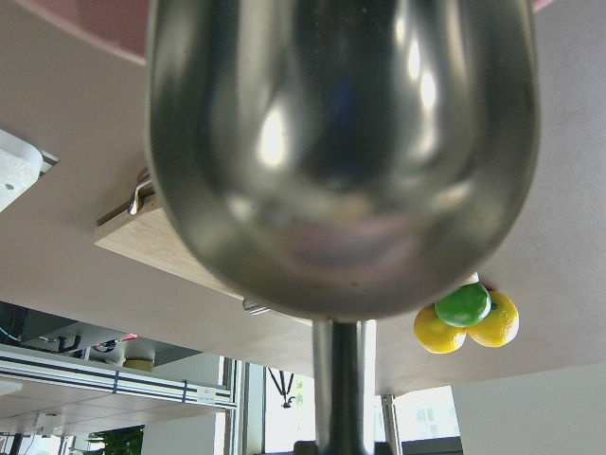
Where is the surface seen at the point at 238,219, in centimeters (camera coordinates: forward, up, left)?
(11.1, 0.2, 1.7)

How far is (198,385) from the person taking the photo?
1399 mm

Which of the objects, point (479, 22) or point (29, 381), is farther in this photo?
point (29, 381)

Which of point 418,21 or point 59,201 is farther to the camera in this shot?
point 59,201

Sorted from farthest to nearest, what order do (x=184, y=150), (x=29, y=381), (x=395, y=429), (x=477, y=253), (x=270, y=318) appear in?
(x=395, y=429) > (x=29, y=381) > (x=270, y=318) > (x=477, y=253) > (x=184, y=150)

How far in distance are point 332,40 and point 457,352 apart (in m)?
0.81

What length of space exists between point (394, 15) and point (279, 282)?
74mm

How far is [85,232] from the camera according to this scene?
40.8 cm

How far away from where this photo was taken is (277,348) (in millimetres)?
761

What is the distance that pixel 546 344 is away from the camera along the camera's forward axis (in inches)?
31.16

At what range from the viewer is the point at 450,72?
11.1 cm

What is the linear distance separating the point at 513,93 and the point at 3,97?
0.939ft

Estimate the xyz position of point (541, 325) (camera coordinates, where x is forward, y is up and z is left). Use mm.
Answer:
(694, -158, -376)

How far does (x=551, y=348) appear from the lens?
81.9 centimetres

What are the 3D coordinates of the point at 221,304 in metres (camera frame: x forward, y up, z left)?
(0.575, -0.103, 0.109)

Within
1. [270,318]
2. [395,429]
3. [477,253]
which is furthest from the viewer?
[395,429]

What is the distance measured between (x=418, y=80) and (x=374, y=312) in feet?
0.20

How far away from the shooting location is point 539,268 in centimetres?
50.6

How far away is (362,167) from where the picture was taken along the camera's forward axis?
0.12 metres

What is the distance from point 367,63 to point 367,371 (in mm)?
79

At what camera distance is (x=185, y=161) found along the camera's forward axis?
0.11 metres

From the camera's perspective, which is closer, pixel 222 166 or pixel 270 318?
pixel 222 166

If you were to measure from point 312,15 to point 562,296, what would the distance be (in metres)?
0.60
